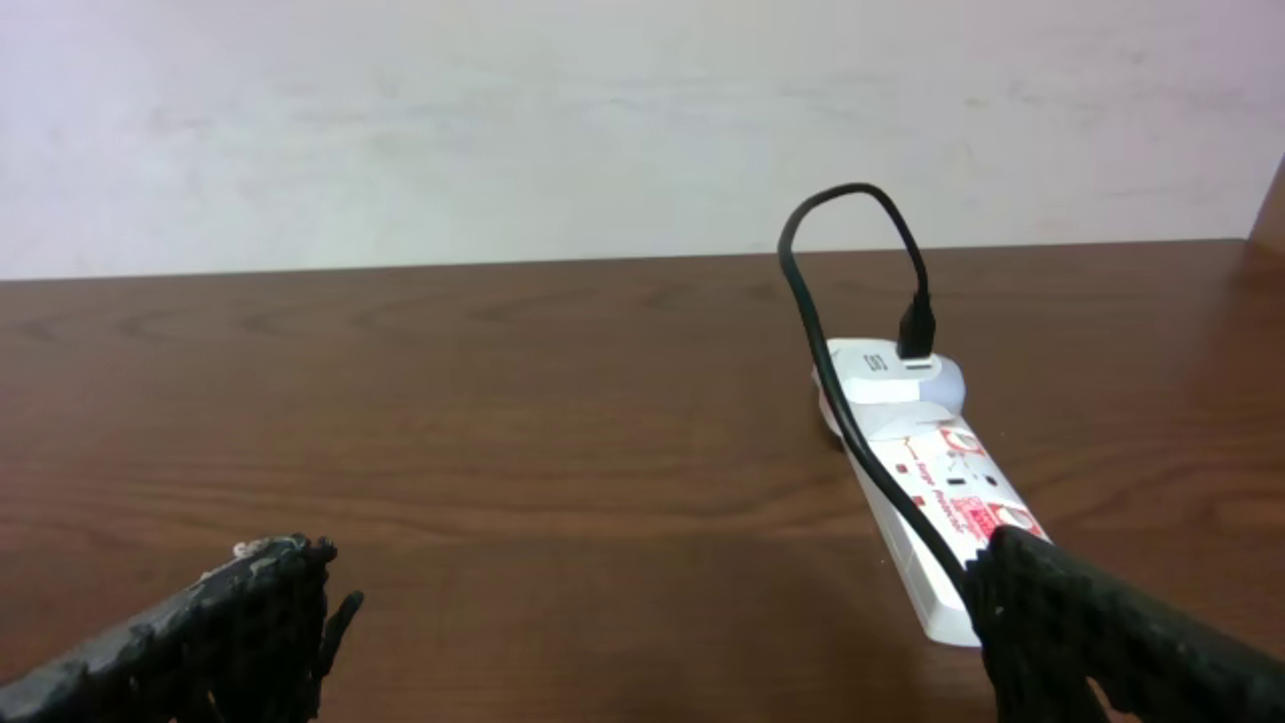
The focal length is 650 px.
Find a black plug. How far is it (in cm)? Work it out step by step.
Pixel: (916, 332)
Endpoints: (916, 294), (916, 358)
Span in the image = 358 - 294 = 64 px
Physical span: about 3.4 cm
Distance = focal length * physical span / span in the image = 650 * 3.4 / 64 = 34.5 cm
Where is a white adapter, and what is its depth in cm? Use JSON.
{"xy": [904, 392], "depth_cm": 32.4}
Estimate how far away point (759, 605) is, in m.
0.285
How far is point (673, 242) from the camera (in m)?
0.611
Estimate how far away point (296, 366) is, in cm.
47.9
